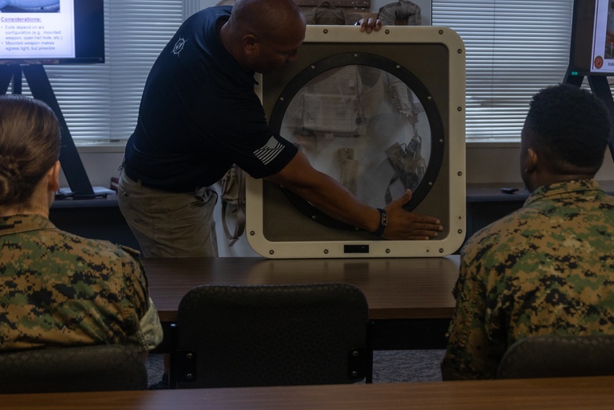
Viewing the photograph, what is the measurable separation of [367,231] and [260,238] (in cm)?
29

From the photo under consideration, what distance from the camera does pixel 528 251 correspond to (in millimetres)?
1294

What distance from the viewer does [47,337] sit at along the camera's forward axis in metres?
1.13

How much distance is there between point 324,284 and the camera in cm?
137

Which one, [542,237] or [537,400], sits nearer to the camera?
[537,400]

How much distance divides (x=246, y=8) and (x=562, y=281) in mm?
1147

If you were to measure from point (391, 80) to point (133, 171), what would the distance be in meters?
0.84

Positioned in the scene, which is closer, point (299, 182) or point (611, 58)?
point (299, 182)

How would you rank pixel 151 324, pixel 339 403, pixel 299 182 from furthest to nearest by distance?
pixel 299 182
pixel 151 324
pixel 339 403

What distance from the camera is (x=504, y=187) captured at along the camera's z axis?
4.11m

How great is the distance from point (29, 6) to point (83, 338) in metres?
2.68

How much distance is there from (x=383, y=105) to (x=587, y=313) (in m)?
0.98

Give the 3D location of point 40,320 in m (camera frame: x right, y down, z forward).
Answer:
(-0.41, 0.18, 1.13)

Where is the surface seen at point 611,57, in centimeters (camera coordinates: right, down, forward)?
(160, -78, 396)

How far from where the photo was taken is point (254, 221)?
1979mm

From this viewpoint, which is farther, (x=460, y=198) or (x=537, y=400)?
(x=460, y=198)

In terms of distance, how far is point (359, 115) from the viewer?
209 centimetres

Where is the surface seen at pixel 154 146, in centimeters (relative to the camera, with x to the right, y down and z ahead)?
(-45, -17, 218)

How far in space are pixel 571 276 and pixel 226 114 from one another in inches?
39.6

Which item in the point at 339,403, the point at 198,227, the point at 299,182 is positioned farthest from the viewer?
the point at 198,227

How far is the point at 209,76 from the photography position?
2.02 metres

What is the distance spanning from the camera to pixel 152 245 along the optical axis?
2373mm

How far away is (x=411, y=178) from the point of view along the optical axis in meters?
2.07
